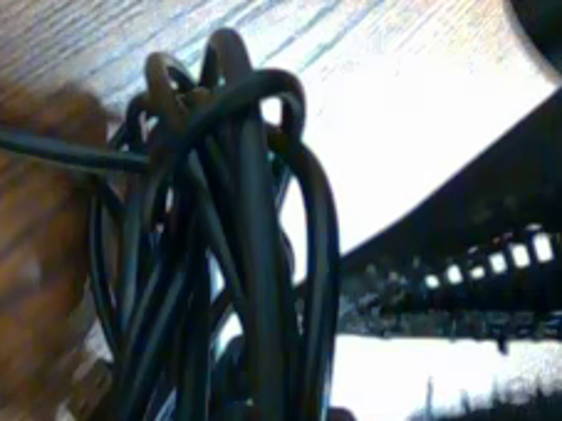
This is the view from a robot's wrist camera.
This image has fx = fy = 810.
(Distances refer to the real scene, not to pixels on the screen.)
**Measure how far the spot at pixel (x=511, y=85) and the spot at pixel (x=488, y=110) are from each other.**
roughly 1.9 cm

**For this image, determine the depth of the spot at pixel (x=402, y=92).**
roughly 25.6 cm

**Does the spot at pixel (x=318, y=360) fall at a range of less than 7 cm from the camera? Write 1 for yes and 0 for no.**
0

